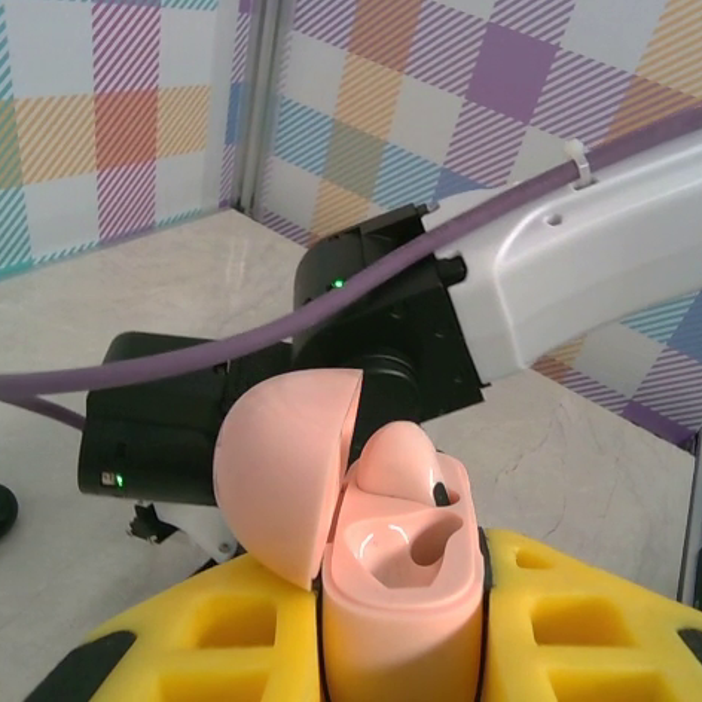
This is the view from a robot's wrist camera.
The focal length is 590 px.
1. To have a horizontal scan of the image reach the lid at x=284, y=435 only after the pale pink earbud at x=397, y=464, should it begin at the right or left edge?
right
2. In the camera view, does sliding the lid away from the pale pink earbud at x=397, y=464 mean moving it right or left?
left
